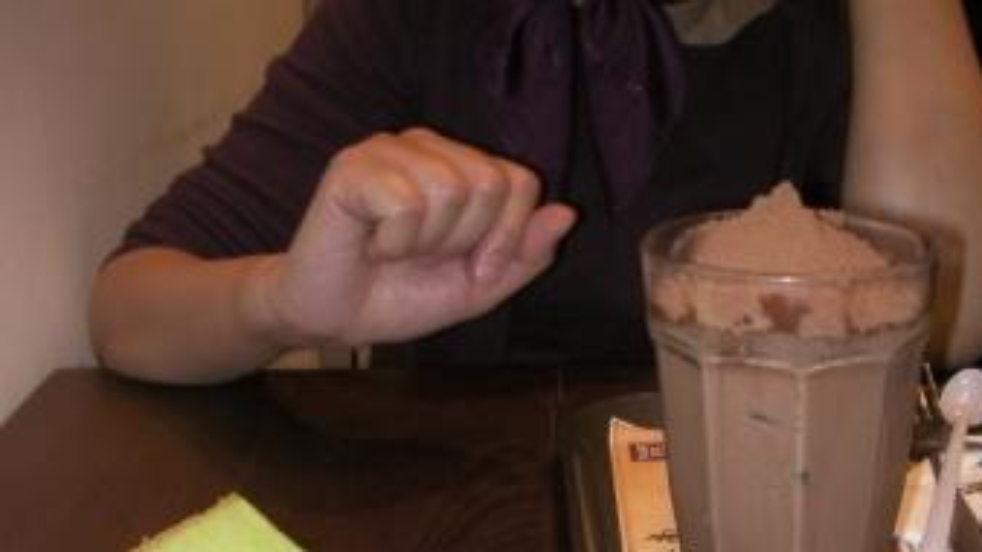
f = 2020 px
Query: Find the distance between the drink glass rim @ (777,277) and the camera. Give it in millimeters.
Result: roughly 579 millimetres
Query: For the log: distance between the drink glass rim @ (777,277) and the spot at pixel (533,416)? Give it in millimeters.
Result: roughly 298 millimetres
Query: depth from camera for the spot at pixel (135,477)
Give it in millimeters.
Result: roughly 794 millimetres
